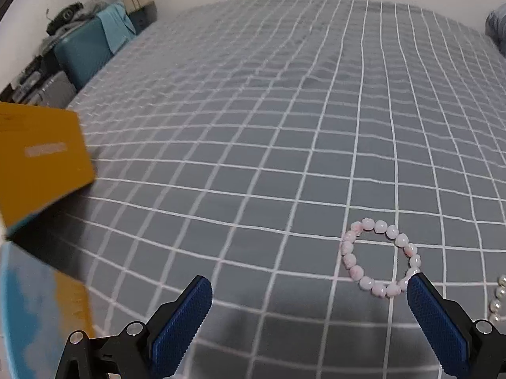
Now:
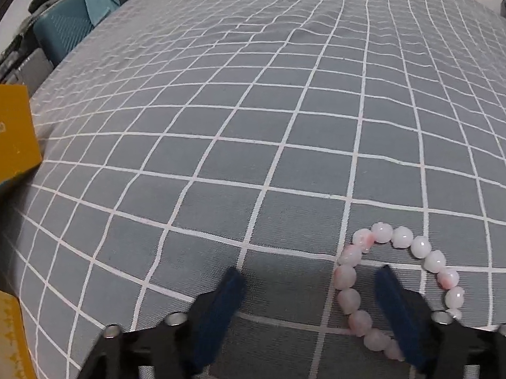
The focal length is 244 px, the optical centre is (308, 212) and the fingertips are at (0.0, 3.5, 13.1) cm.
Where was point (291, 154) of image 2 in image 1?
[310, 179]
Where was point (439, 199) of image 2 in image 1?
[407, 204]
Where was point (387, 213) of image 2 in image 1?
[372, 213]
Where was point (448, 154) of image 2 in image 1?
[417, 174]
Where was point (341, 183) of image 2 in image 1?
[343, 197]
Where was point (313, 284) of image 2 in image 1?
[328, 253]
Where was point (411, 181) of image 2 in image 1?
[388, 194]
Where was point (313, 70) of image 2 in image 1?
[321, 116]
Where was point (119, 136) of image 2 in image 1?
[179, 163]
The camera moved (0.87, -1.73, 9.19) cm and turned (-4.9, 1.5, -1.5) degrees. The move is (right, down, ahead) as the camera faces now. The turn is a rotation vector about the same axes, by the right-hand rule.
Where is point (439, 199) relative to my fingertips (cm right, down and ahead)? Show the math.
Same point in image 1: (407, 204)
Lens distortion: too large to triangulate
Depth by eye ≈ 14.4 cm
Right of the camera ≈ 8.6 cm
Down from the camera ≈ -0.9 cm
Offset = (right, down, depth) - fingertips = (8.6, -0.9, 14.4) - (0.0, 3.5, 13.1) = (8.6, -4.4, 1.3) cm
Between the fingers? no
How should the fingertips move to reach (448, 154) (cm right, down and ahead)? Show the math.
Same point in image 1: (417, 174)
Lens distortion: too large to triangulate
Depth by eye ≈ 16.6 cm
Right of the camera ≈ 11.1 cm
Down from the camera ≈ -4.5 cm
Offset = (right, down, depth) - fingertips = (11.1, -4.5, 16.6) - (0.0, 3.5, 13.1) = (11.1, -8.0, 3.5) cm
Between the fingers? no
